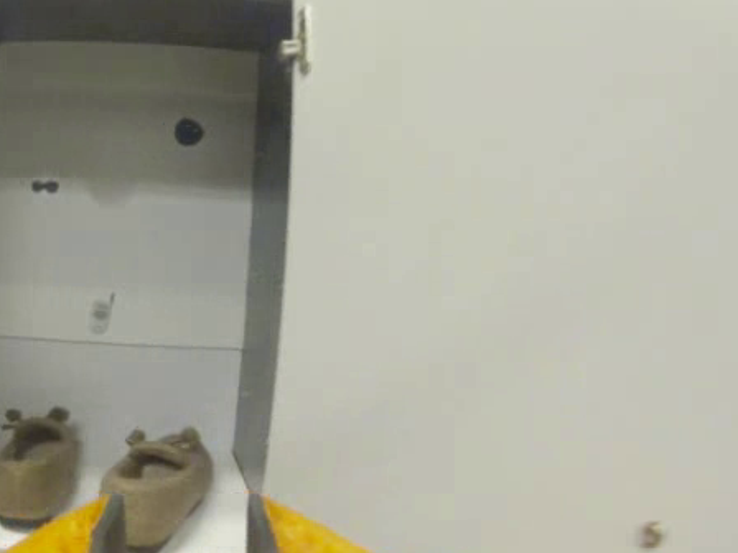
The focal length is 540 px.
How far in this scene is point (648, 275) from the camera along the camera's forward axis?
0.433 feet

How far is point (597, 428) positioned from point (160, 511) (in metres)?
0.372

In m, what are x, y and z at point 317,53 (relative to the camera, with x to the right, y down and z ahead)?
(-0.027, -0.177, 0.347)

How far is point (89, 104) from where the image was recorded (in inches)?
22.90

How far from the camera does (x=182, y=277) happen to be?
630 mm

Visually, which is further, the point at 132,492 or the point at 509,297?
the point at 132,492

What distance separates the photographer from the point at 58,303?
1.884 feet

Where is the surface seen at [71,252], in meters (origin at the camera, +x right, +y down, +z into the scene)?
(-0.355, -0.036, 0.580)

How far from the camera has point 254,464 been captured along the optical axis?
526 millimetres

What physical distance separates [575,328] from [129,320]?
1.886 ft

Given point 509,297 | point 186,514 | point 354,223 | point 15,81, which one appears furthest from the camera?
point 15,81

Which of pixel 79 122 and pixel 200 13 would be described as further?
pixel 79 122

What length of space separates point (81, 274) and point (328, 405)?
43.2 cm

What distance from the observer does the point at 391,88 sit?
10.21 inches

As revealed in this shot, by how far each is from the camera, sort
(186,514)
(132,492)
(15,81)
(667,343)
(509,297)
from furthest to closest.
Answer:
1. (15,81)
2. (186,514)
3. (132,492)
4. (509,297)
5. (667,343)

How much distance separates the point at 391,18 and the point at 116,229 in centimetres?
48.1

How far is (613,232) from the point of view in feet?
0.471

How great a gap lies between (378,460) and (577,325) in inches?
5.55

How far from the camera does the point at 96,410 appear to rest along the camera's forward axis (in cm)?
59.4

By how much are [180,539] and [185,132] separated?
535mm

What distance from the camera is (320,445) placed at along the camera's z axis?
0.316 meters

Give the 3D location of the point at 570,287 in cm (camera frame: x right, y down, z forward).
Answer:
(6.3, 0.3, 15.9)

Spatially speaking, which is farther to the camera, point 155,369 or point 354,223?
point 155,369
